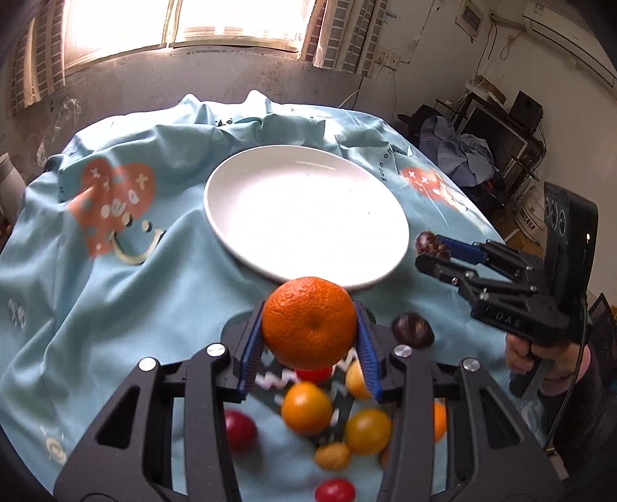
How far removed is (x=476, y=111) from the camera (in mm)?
1065

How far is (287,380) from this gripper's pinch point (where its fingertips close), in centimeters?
9.1

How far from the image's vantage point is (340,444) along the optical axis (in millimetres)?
133

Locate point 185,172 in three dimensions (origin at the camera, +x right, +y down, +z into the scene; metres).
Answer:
(-0.168, -0.099, 0.281)

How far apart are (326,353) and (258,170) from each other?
11.38 inches

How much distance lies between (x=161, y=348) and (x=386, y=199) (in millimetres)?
332

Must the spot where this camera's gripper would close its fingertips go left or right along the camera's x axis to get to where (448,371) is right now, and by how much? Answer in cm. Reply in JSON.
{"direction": "right", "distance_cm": 5.1}

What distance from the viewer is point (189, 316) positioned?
0.604ft

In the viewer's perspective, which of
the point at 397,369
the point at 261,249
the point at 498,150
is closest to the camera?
the point at 397,369

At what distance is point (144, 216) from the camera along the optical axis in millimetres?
227

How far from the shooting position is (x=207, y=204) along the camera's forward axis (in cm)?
22.9

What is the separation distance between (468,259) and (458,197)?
0.37 metres

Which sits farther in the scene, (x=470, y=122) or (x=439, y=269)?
(x=470, y=122)

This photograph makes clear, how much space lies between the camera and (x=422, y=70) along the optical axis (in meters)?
0.99

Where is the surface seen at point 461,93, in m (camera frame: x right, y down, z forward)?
(1.041, -1.027, 1.108)

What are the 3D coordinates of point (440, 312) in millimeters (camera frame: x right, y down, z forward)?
(161, 82, 247)

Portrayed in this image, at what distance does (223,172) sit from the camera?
10.97 inches

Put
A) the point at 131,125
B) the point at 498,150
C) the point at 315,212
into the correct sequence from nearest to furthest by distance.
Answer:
the point at 315,212 < the point at 131,125 < the point at 498,150

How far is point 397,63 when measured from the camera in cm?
93.6

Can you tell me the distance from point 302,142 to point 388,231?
0.21 meters

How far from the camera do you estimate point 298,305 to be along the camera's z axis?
9.5 centimetres

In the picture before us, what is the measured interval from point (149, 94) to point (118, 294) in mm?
943

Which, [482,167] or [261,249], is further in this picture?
[482,167]

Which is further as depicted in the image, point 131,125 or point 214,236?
point 131,125

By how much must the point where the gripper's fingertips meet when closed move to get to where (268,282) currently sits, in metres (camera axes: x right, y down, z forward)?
(-0.036, -0.001, 0.078)

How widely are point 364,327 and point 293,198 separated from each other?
0.795 feet

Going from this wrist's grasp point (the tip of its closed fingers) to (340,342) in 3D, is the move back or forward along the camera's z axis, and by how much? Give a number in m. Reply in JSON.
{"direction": "back", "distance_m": 0.037}
